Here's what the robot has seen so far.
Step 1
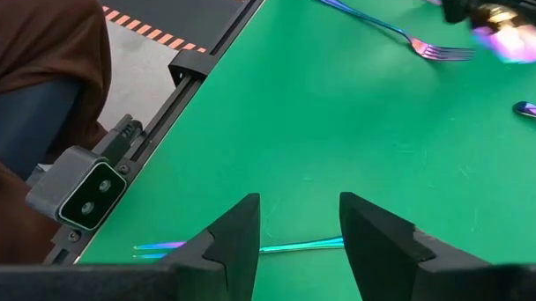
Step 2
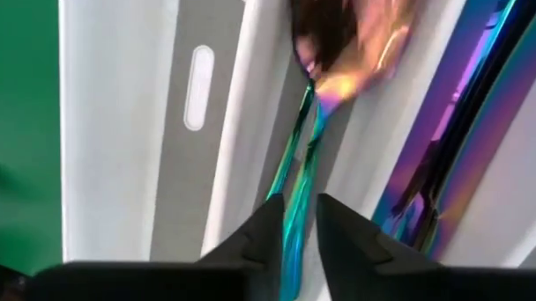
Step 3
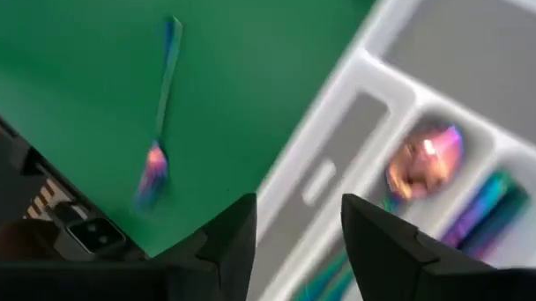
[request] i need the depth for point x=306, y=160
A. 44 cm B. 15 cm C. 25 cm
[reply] C
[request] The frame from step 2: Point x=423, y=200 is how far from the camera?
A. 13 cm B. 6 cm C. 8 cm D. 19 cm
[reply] A
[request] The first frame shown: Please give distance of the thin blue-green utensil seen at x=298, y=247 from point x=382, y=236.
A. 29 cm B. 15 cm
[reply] B
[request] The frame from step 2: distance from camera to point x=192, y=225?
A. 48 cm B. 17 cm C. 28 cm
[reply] B
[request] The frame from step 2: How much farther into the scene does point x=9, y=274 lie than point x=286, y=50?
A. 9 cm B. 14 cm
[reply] A
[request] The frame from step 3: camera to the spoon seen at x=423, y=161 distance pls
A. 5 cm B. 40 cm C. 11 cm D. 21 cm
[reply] D
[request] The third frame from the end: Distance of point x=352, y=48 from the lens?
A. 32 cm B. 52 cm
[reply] A
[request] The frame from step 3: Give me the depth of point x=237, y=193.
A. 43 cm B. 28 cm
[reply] B
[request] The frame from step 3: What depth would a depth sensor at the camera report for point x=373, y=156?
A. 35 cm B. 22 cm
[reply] B
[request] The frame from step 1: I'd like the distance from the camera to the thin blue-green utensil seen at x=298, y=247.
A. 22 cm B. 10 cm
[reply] A
